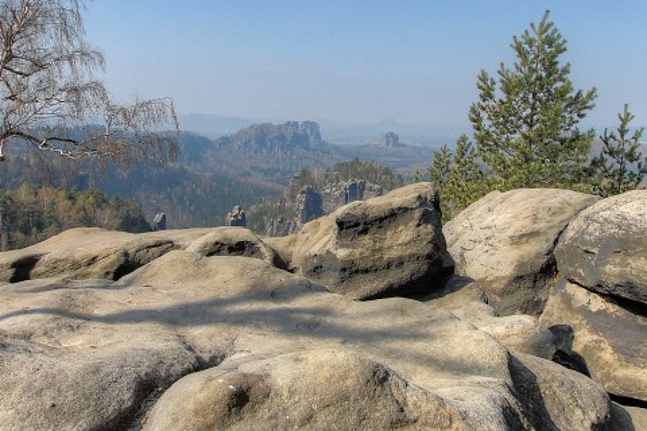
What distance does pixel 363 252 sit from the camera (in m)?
12.7

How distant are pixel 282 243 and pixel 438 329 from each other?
7616mm

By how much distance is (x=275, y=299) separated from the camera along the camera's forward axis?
9215mm

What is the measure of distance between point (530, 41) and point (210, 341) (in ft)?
61.8

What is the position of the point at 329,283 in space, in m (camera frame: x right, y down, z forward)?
(0.18, 1.51, 12.73)

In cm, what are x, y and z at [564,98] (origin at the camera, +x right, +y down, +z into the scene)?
(938, -454, 2050)

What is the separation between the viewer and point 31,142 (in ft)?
51.7

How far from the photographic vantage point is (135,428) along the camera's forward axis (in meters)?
5.22

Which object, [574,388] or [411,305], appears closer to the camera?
[574,388]

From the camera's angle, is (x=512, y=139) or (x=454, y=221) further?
(x=512, y=139)

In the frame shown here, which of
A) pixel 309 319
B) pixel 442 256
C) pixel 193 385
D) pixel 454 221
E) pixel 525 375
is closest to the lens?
pixel 193 385

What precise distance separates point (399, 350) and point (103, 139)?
10826mm

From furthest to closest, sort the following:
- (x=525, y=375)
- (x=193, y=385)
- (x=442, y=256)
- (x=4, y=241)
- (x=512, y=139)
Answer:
(x=4, y=241), (x=512, y=139), (x=442, y=256), (x=525, y=375), (x=193, y=385)

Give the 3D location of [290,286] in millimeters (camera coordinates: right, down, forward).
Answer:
(-538, 1189, 9667)

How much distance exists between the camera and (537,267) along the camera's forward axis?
491 inches

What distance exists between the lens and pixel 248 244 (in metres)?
12.9

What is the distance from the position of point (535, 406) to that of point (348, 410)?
2775 mm

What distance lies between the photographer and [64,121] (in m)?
15.4

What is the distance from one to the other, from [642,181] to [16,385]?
20.9 meters

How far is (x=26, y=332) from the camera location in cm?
712

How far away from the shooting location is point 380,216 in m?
12.8

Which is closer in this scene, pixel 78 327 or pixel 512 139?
pixel 78 327

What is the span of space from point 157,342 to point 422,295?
288 inches
